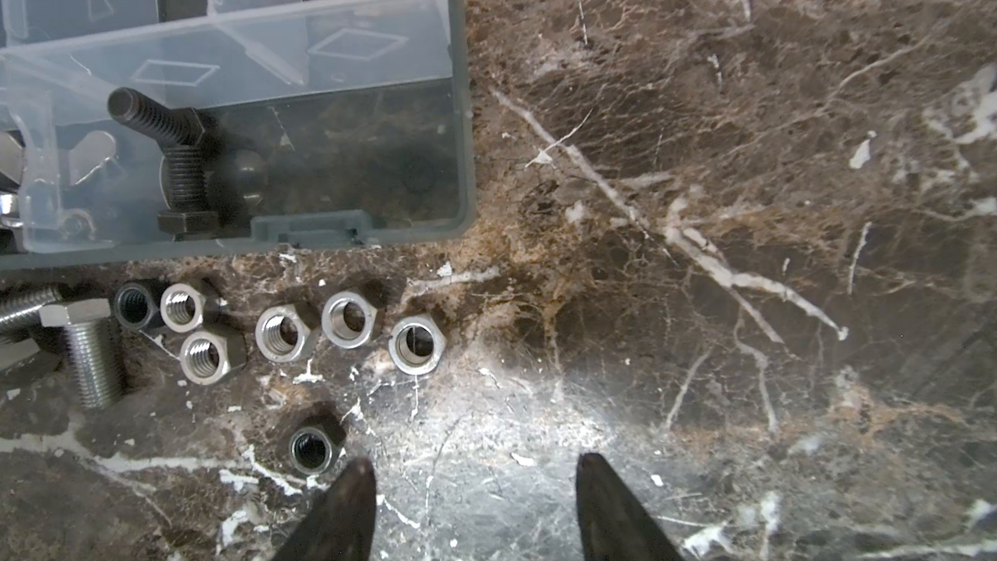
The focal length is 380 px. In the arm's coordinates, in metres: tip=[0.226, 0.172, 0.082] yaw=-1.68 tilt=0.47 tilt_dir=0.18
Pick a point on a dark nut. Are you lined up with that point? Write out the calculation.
Dark nut: at (316, 446)
Where the gripper would land: (497, 380)
Gap right in the picture ≈ -0.084 m
Gap up in the picture ≈ -0.030 m
Picture right, in the arm's axes = (cos(yaw), sin(yaw)) = (cos(-1.68), sin(-1.68)) = (-0.109, -0.994)
Picture up, in the arm's axes = (-sin(yaw), cos(yaw)) = (0.994, -0.109)
Move = gap right × picture right + gap up × picture up = -0.084 × (-0.109, -0.994) + (-0.030) × (0.994, -0.109) = (-0.021, 0.087) m
Target = tip + move = (0.226, 0.172) + (-0.021, 0.087) = (0.205, 0.259) m
Length of the move = √((-0.021)² + 0.087²) = 0.089 m
Lined up (within 0.02 m)? 0.089 ≥ 0.02, so no
